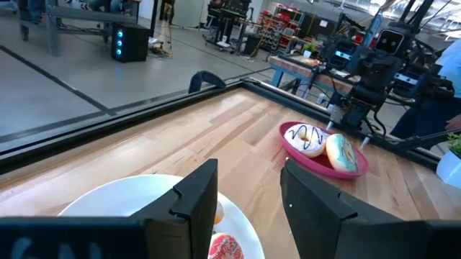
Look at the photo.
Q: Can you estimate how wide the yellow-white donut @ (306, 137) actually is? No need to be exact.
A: Approximately 3 inches.
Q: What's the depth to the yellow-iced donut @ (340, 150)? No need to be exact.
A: Somewhere near 17 inches.
